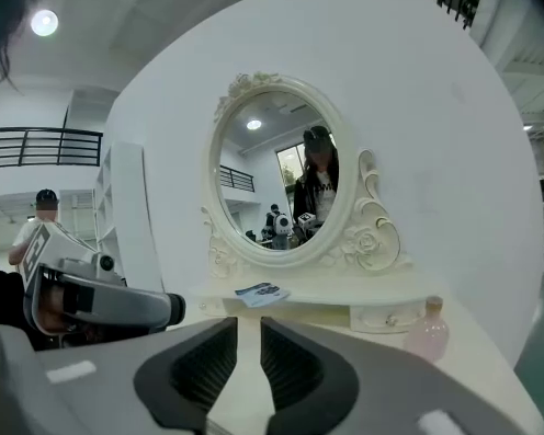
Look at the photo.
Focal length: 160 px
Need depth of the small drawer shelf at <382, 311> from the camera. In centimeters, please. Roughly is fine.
The camera is 28 centimeters from the small drawer shelf at <382, 311>.
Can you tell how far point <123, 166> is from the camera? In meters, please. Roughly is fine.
Its depth is about 0.90 meters.
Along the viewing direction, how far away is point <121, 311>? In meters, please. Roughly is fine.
It's roughly 0.06 meters from the lens.
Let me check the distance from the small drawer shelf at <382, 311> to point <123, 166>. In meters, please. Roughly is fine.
The distance is about 1.53 meters.
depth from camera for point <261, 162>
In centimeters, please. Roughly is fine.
58 centimeters from the camera.
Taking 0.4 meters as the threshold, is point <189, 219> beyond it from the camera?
yep
